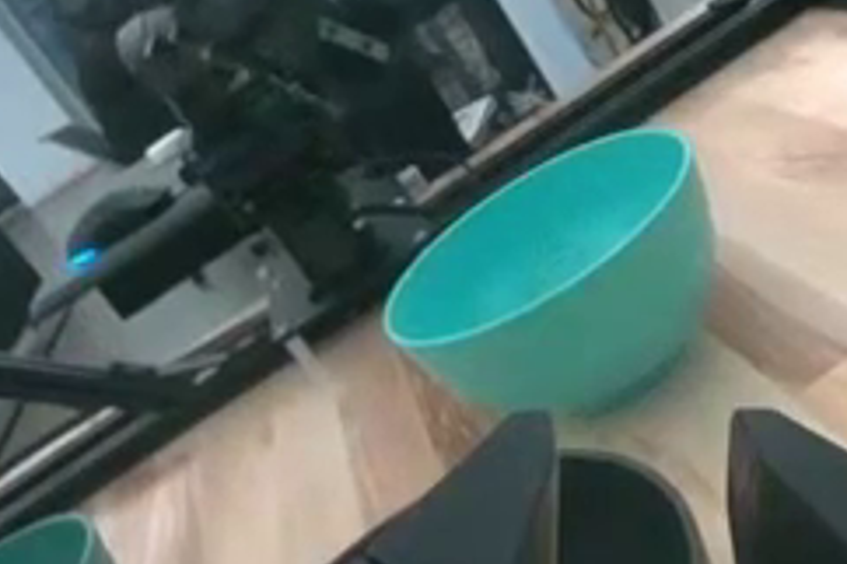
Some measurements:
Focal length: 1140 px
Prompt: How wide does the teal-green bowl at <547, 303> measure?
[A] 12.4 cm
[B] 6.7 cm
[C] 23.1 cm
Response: A

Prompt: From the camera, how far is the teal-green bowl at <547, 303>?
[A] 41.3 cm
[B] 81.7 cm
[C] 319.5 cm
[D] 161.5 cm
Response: A

